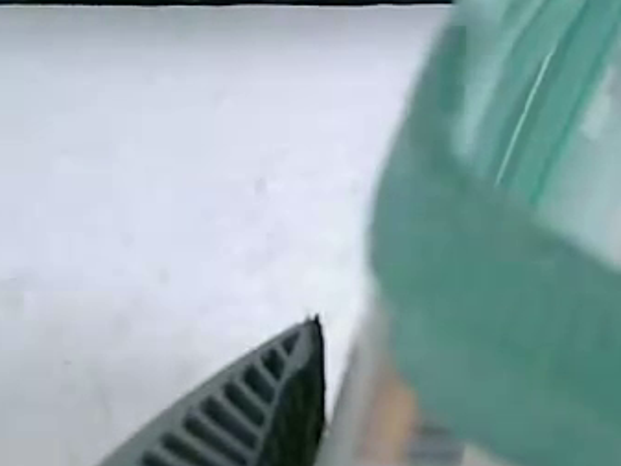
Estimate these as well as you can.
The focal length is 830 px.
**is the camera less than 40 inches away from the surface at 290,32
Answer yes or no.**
Yes

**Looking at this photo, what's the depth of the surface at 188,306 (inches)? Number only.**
12.4

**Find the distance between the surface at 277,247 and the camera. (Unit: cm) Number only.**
33.9

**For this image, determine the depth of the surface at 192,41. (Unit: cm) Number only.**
43.8

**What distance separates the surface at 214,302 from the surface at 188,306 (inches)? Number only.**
0.4

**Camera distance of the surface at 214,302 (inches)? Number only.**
12.5

